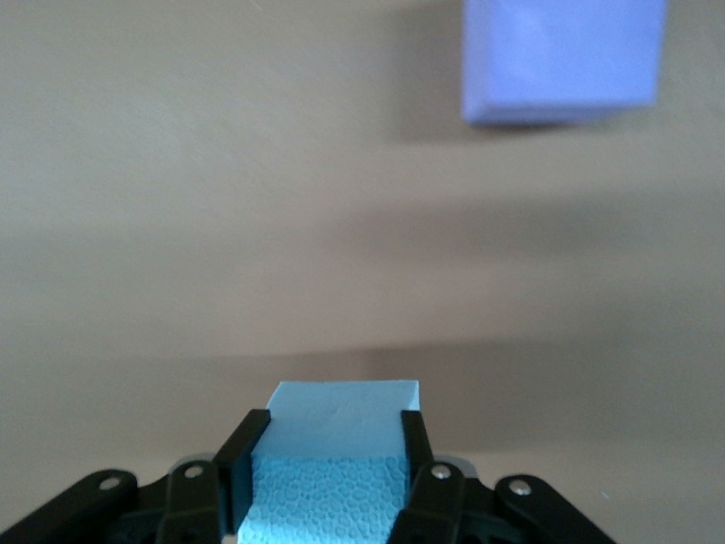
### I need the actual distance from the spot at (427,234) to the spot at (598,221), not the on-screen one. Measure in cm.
Approx. 9 cm.

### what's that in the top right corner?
a periwinkle-blue block

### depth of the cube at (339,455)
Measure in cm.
Approx. 14 cm.

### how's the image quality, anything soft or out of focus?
It's a bit soft overall, with dim, diffuse lighting and blurry shadows.

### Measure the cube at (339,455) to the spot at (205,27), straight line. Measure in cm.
Approx. 20 cm.

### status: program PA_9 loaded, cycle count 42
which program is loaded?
PA_9

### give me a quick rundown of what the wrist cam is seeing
A black two-finger gripper at the bottom edge has a light blue foam block between its jaws. A second block, periwinkle or violet-blue, sits at the upper right, cut off by the frame. The surface is plain beige-grey with soft shadows and nothing else on it.

